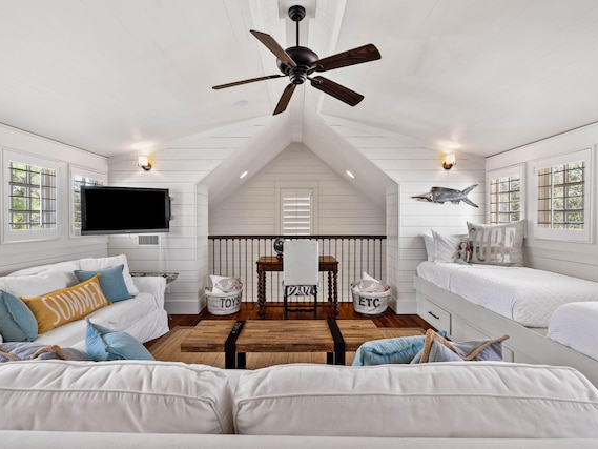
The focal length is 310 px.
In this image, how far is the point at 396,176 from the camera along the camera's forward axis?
4506mm

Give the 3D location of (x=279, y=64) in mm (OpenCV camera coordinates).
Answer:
(-146, -1177, 2297)

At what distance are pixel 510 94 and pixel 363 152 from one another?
1959 mm

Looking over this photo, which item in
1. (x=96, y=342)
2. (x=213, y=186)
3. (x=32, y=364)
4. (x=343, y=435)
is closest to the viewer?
(x=343, y=435)

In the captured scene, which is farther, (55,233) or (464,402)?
(55,233)

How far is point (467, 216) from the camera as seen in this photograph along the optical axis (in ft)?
14.8

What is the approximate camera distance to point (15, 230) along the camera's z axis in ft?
10.0

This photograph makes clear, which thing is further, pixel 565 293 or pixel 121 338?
pixel 565 293

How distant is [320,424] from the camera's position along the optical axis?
776mm

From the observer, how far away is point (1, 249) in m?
2.91

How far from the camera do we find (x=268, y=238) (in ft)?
17.9

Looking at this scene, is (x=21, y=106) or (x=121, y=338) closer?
(x=121, y=338)

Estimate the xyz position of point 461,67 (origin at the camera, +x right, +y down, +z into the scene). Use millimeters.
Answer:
(1348, -1296, 2582)

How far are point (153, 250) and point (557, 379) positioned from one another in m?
4.62

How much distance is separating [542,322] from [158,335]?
3807mm

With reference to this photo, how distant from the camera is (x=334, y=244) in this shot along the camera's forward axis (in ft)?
22.0

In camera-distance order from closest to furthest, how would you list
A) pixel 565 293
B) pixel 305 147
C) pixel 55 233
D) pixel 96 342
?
pixel 96 342, pixel 565 293, pixel 55 233, pixel 305 147

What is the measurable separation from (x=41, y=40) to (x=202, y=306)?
3.66m

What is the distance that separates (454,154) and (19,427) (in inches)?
195

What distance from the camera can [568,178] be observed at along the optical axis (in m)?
3.20

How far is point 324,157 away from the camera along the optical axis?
633 centimetres

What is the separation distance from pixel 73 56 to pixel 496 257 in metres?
4.56

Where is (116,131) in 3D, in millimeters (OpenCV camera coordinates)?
(-2180, -1103, 3716)
